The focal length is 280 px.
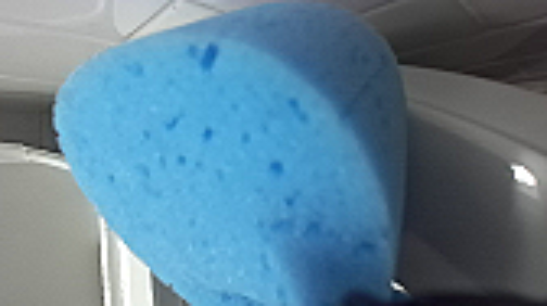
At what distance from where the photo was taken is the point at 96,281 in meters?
0.350

